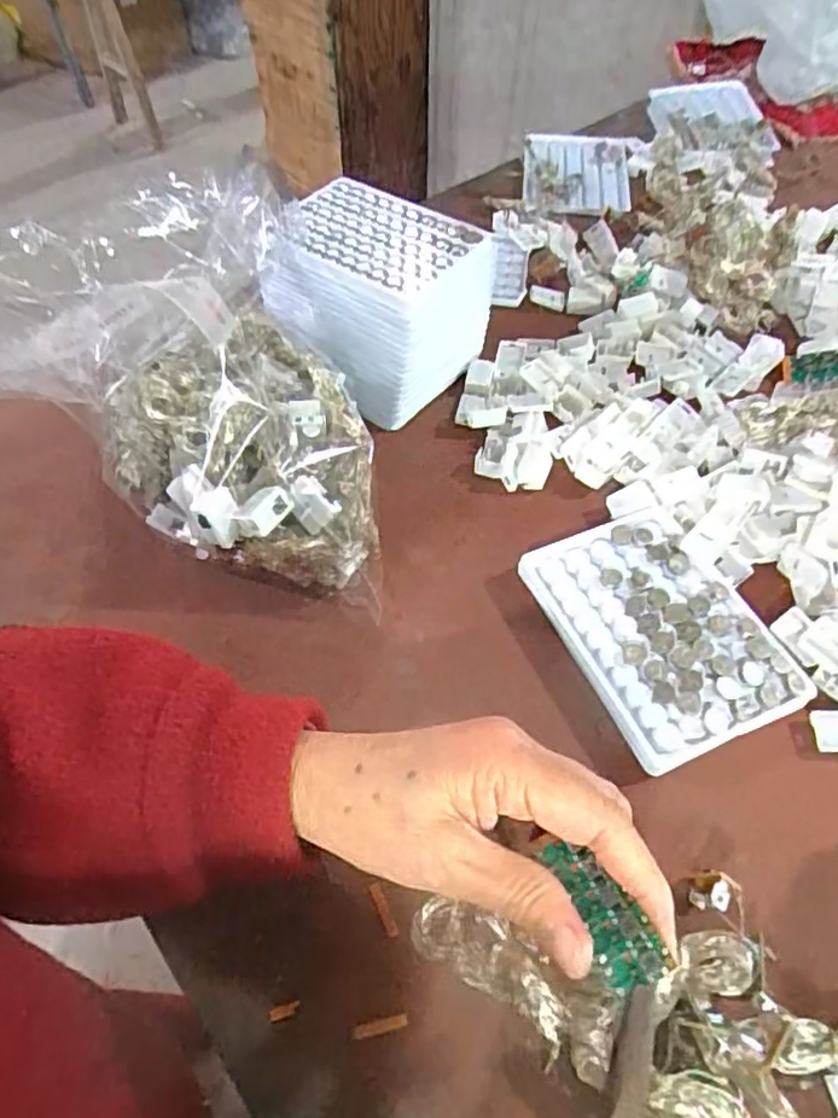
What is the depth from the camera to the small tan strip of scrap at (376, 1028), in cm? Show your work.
Edges: (351, 1034), (408, 1019)
Actual size across the line of sight ≈ 2.3 cm
Apparent size = √((408 − 351)² + (1034 − 1019)²) = 59 px
Focal length ≈ 700 px
Depth = focal length × actual size / apparent size = 700 × 2.3 / 59 = 27.3 cm
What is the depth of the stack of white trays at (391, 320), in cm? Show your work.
Edges: (297, 201), (456, 380)
Actual size across the line of sight ≈ 15.9 cm
Apparent size = √((456 − 297)² + (380 − 201)²) = 239 px
Depth = focal length × actual size / apparent size = 700 × 15.9 / 239 = 46.6 cm
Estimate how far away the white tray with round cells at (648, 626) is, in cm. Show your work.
Edges: (595, 526), (734, 738)
Actual size across the line of sight ≈ 13.4 cm
Apparent size = √((734 − 595)² + (738 − 526)²) = 254 px
Depth = focal length × actual size / apparent size = 700 × 13.4 / 254 = 36.9 cm
